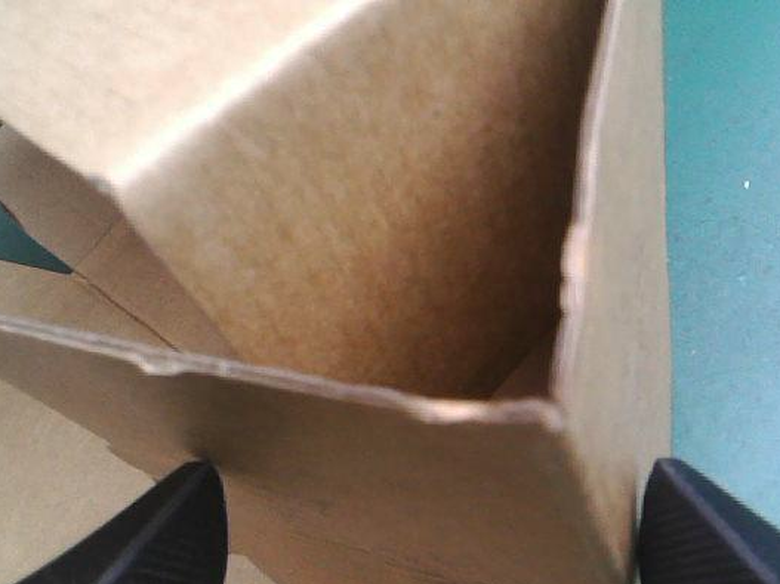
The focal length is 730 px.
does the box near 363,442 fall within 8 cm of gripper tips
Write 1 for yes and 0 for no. 1
